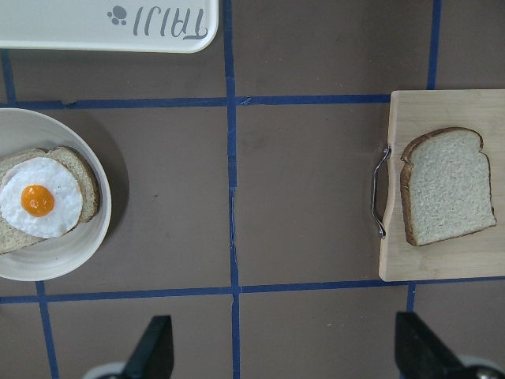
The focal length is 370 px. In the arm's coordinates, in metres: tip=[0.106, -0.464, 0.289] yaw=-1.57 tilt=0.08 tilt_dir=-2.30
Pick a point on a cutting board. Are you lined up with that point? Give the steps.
Cutting board: pixel (420, 112)
Going straight down, the gripper lands at: (249, 197)
Gap right in the image ≈ 0.199 m
Gap up in the image ≈ 0.098 m
Image right, in the arm's axes = (cos(yaw), sin(yaw)) = (cos(-1.57), sin(-1.57)) = (0.001, -1.000)
Image up, in the arm's axes = (-sin(yaw), cos(yaw)) = (1.000, 0.001)
Move = gap right × image right + gap up × image up = 0.199 × (0.001, -1.000) + 0.098 × (1.000, 0.001) = (0.098, -0.199) m
Goal = tip + move = (0.106, -0.464) + (0.098, -0.199) = (0.204, -0.663) m
Length of the move = √(0.098² + (-0.199)²) = 0.222 m
Lined up (within 0.02 m)? 0.222 ≥ 0.02, so no
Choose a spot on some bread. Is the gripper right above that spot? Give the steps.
Bread: pixel (444, 177)
Going straight down, the gripper lands at: (249, 197)
Gap right in the image ≈ 0.230 m
Gap up in the image ≈ 0.022 m
Image right, in the arm's axes = (cos(yaw), sin(yaw)) = (cos(-1.57), sin(-1.57)) = (0.001, -1.000)
Image up, in the arm's axes = (-sin(yaw), cos(yaw)) = (1.000, 0.001)
Move = gap right × image right + gap up × image up = 0.230 × (0.001, -1.000) + 0.022 × (1.000, 0.001) = (0.022, -0.230) m
Goal = tip + move = (0.106, -0.464) + (0.022, -0.230) = (0.128, -0.694) m
Length of the move = √(0.022² + (-0.230)²) = 0.231 m
Lined up (within 0.02 m)? 0.231 ≥ 0.02, so no
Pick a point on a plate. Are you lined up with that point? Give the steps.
Plate: pixel (25, 129)
Going straight down, the gripper lands at: (249, 197)
Gap right in the image ≈ -0.247 m
Gap up in the image ≈ 0.087 m
Image right, in the arm's axes = (cos(yaw), sin(yaw)) = (cos(-1.57), sin(-1.57)) = (0.001, -1.000)
Image up, in the arm's axes = (-sin(yaw), cos(yaw)) = (1.000, 0.001)
Move = gap right × image right + gap up × image up = -0.247 × (0.001, -1.000) + 0.087 × (1.000, 0.001) = (0.087, 0.247) m
Goal = tip + move = (0.106, -0.464) + (0.087, 0.247) = (0.193, -0.217) m
Length of the move = √(0.087² + 0.247²) = 0.262 m
Lined up (within 0.02 m)? 0.262 ≥ 0.02, so no
